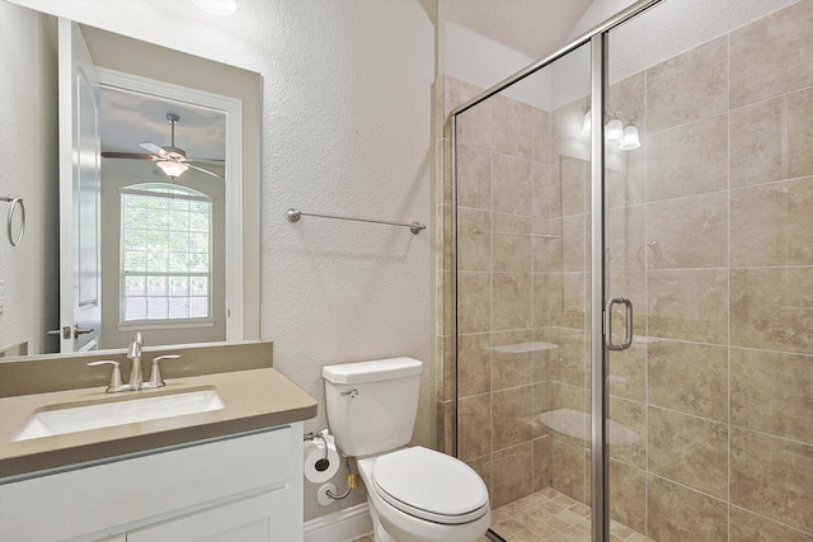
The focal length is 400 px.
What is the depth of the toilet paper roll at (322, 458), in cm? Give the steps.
Edge pixels: (324, 434), (324, 482)
Actual size ≈ 17.2 cm
Apparent size = 482 - 434 = 48 px
Distance from the camera = focal length × actual size / apparent size = 400 × 17.2 / 48 = 143.3 cm
